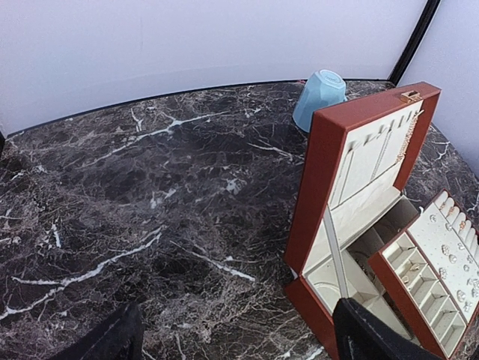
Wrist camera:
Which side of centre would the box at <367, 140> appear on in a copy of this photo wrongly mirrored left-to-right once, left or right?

Left

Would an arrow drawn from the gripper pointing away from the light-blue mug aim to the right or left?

Left

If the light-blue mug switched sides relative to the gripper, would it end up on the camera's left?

Yes

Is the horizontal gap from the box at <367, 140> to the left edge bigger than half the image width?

Yes

